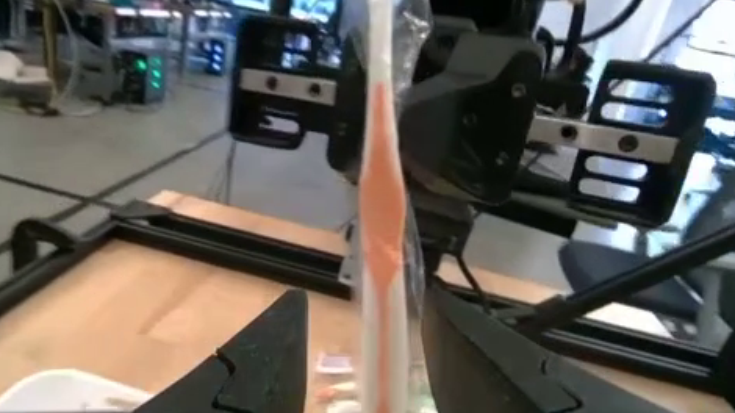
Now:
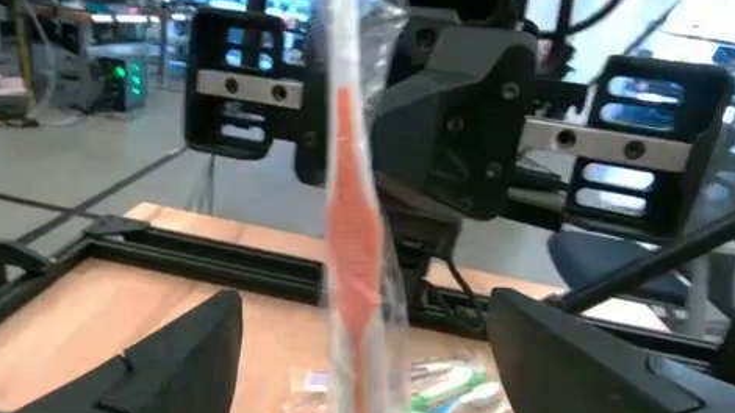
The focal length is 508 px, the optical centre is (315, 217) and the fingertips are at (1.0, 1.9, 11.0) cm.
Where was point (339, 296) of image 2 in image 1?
[370, 250]
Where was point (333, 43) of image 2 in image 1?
[372, 48]
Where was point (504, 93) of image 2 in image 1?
[513, 91]
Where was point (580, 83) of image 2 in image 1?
[586, 86]
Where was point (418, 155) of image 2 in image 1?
[436, 144]
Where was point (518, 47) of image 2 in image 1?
[526, 52]
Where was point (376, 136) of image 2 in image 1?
[402, 125]
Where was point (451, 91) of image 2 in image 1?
[466, 89]
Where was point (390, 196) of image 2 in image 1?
[412, 178]
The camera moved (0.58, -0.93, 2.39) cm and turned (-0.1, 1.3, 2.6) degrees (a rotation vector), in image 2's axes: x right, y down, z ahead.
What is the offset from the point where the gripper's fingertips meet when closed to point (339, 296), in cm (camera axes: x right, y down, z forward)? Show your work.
In image 1: (370, 250)
Lens distortion: small
Corrected for the turn = (370, 250) rotated by (0.1, -1.3, -2.6) degrees = (360, 247)
Disparity in y = 247 - 296 = -49 px
Pixels from centre = 247 - 217 = 30 px
Depth = (focal length * move down - pixels from centre * move ahead) / disparity = (508 * (-0.93) - 30 * 2.39) / (-49) = (-472.44 - 71.7) / (-49) = -544.14 / (-49) = 11.1 cm
Right of the camera = (x - centre x) * depth / focal length = (339 - 315) * 11.1 / 508 = 0.5 cm
Down from the camera = (y - centre y) * depth / focal length = (296 - 217) * 11.1 / 508 = 1.7 cm
Offset = (right, down, depth) - fingertips = (0.5, 1.7, 11.1) - (1.0, 1.9, 11.0) = (-0.5, -0.2, 0.1) cm
Is that point where the fingertips would close? yes
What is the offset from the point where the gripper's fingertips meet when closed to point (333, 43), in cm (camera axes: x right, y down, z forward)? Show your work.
In image 1: (372, 48)
Lens distortion: small
Corrected for the turn = (372, 48) rotated by (0.1, -1.3, -2.6) degrees = (353, 45)
Disparity in x = 353 - 333 = 20 px
Pixels from centre = 353 - 315 = 38 px
Depth = (focal length * move right - pixels from centre * move ahead) / disparity = (508 * 0.58 - 38 * 2.39) / 20 = (294.64 - 90.82) / 20 = 203.82 / 20 = 10.2 cm
Right of the camera = (x - centre x) * depth / focal length = (333 - 315) * 10.2 / 508 = 0.4 cm
Down from the camera = (y - centre y) * depth / focal length = (43 - 217) * 10.2 / 508 = -3.5 cm
Offset = (right, down, depth) - fingertips = (0.4, -3.5, 10.2) - (1.0, 1.9, 11.0) = (-0.6, -5.4, -0.8) cm
Is that point where the fingertips would close? no
